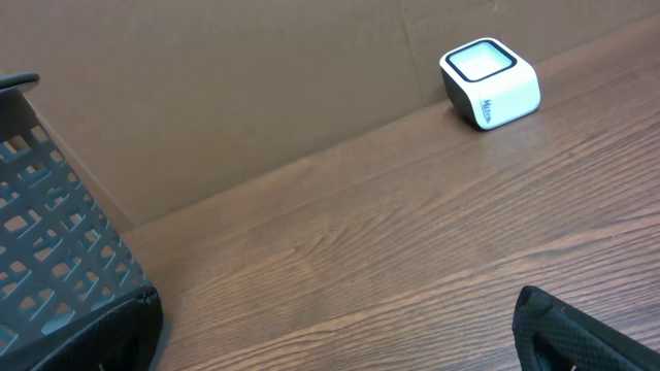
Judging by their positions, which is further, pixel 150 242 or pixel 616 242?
pixel 150 242

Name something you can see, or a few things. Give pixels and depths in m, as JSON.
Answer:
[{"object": "scanner", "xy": [492, 82], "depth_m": 0.439}]

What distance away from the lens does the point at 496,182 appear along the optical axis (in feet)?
1.204

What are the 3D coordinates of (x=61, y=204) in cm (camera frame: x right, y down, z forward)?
(-23.1, 1.5, 28.4)

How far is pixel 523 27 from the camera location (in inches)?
21.98

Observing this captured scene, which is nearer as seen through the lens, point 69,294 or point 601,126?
point 69,294

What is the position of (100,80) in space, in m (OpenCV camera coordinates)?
(-0.398, -0.182, 0.572)

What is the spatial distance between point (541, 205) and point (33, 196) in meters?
0.438

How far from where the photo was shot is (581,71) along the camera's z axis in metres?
0.494

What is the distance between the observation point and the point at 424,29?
0.553 m

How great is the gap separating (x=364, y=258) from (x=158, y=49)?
0.485 metres

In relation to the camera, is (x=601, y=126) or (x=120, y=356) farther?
(x=601, y=126)

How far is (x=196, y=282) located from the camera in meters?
0.435

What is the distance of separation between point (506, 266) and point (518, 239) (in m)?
0.033

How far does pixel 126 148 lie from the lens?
0.635m

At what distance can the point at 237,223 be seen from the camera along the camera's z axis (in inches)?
20.70

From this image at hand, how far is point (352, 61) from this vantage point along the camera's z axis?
57.3cm

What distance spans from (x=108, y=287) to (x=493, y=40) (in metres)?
0.570
